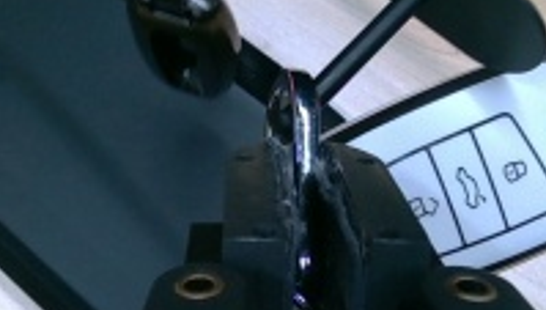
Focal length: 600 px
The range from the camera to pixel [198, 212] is 11.7 inches.
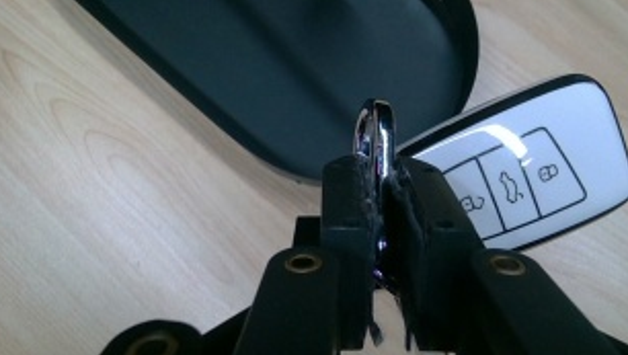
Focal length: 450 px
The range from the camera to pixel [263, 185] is 10.4 inches.
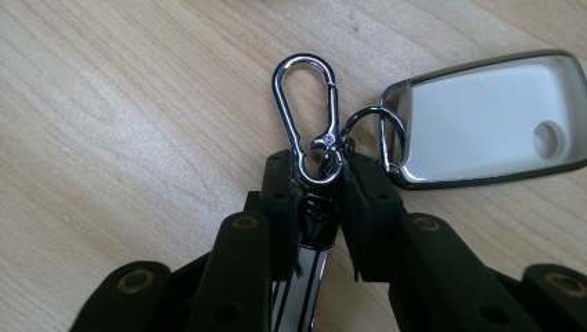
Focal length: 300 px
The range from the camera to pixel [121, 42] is 4.2 inches.
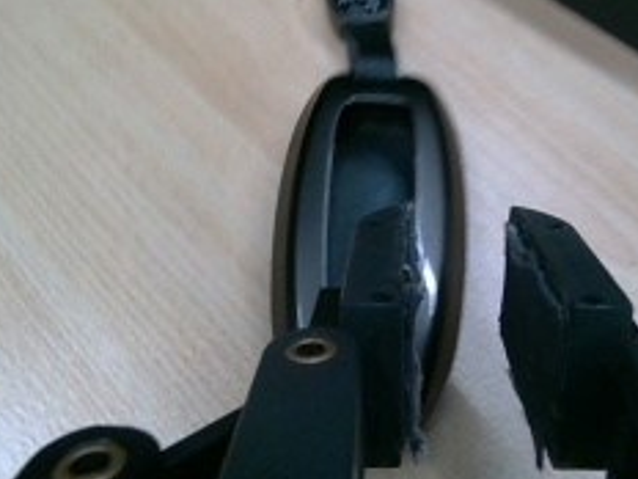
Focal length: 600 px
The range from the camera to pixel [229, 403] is 4.9 inches.
